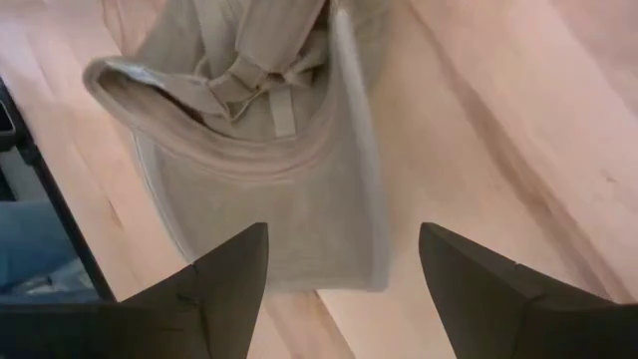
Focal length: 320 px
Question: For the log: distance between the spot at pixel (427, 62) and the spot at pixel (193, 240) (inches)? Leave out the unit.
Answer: 7.5

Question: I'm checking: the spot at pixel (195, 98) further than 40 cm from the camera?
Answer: no

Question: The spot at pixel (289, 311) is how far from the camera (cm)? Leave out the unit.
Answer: 22.6

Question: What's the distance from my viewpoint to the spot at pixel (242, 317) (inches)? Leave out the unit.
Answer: 3.1

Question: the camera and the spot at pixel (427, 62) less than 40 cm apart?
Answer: yes

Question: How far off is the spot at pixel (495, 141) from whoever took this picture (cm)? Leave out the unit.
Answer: 16.3

